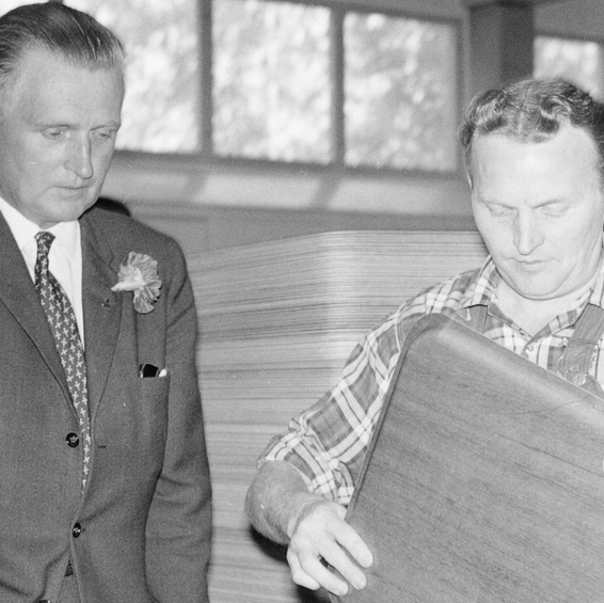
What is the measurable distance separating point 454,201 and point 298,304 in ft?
22.6

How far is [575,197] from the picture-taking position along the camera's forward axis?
1802 mm

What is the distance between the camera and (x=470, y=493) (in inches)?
62.9

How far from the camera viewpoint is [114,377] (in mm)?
1961

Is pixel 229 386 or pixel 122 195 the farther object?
pixel 122 195

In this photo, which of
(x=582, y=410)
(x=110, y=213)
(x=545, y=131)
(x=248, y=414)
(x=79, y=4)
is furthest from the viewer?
(x=79, y=4)

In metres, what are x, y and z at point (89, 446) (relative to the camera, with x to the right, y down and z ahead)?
(-0.27, 0.19, 1.92)

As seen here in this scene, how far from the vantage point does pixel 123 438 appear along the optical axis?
76.5 inches

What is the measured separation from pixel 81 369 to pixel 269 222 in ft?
22.3

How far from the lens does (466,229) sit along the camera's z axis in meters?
2.64

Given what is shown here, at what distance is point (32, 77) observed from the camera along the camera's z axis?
1914mm

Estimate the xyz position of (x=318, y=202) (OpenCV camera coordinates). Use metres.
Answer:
(0.10, -0.58, 8.97)

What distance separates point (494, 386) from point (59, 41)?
2.43ft

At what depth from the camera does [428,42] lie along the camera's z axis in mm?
9144

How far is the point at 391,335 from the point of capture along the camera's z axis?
2011 millimetres

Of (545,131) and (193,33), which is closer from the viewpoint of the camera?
(545,131)

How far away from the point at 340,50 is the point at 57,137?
7231mm

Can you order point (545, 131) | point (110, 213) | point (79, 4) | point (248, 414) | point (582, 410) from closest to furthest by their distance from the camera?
point (582, 410)
point (545, 131)
point (110, 213)
point (248, 414)
point (79, 4)

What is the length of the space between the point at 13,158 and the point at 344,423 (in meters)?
0.55

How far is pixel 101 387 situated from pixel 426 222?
23.0 feet

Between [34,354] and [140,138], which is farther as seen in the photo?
[140,138]

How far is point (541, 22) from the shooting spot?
9070 millimetres

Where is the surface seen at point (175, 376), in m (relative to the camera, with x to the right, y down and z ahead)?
(-0.17, 0.10, 2.07)
